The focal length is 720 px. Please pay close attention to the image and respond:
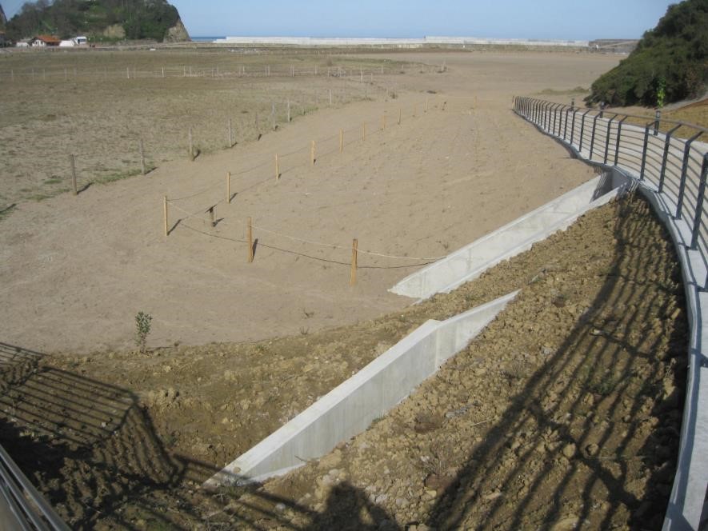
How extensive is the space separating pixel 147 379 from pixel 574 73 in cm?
7189

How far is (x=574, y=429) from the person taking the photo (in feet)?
20.0

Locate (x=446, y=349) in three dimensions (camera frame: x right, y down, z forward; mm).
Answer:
(1175, 1077, 9141)

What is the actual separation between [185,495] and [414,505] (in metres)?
2.42

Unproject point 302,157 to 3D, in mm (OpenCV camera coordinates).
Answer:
(-1960, -4055, 26984)

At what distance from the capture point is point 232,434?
8.73 meters

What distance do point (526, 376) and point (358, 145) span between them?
21.6 metres

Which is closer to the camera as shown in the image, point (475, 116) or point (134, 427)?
point (134, 427)

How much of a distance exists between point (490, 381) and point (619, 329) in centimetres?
145

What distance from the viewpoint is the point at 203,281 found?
1569cm

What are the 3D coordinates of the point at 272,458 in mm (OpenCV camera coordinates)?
(-834, 1974, 7316)

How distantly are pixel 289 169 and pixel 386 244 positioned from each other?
9.32 meters

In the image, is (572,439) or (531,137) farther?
(531,137)

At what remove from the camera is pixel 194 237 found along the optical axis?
18.6 meters

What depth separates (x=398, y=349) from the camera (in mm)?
8648

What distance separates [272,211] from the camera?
20062 mm

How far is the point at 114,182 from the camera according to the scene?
24609 millimetres

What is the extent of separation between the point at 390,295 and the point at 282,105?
30301 mm

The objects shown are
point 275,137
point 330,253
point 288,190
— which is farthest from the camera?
point 275,137

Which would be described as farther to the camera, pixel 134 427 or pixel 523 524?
pixel 134 427

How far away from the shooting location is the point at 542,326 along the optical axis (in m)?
8.38

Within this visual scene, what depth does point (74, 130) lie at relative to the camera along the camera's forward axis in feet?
107

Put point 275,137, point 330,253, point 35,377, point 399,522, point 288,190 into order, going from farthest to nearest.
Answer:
point 275,137 > point 288,190 > point 330,253 > point 35,377 > point 399,522
